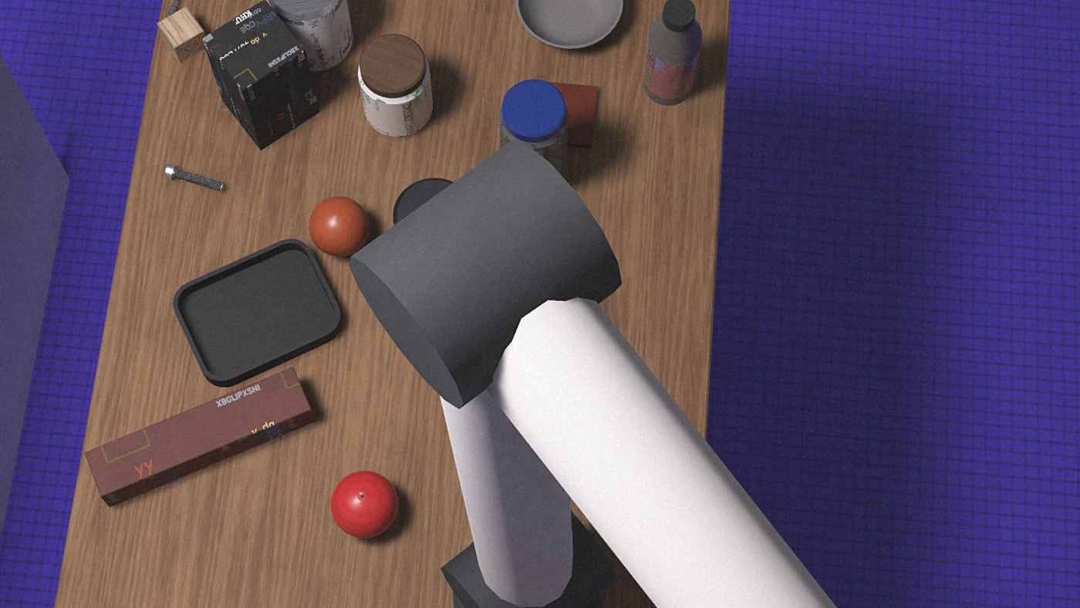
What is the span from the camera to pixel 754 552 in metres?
0.98

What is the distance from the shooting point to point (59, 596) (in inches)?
65.32

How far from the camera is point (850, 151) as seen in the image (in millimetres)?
2559

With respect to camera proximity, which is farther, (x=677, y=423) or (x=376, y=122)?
(x=376, y=122)

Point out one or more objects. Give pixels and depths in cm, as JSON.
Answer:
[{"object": "box", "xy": [262, 74], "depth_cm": 169.9}, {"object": "tray", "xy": [257, 312], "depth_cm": 175.2}]

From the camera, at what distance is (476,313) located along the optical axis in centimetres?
95.8

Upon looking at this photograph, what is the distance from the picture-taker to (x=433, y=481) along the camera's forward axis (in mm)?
1699

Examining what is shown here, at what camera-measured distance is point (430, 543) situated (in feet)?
5.51

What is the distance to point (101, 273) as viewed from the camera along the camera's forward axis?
2486mm

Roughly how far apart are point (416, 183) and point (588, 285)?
0.72m

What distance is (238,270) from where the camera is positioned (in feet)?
5.79

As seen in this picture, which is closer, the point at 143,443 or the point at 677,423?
the point at 677,423

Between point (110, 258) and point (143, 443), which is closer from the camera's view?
point (143, 443)

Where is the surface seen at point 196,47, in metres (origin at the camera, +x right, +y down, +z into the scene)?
(-0.339, -0.253, 1.840)

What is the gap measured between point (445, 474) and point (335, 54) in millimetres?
432

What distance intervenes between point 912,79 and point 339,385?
1183 millimetres

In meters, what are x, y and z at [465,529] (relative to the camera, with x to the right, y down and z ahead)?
(-0.067, 0.204, 1.684)

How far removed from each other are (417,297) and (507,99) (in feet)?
2.45
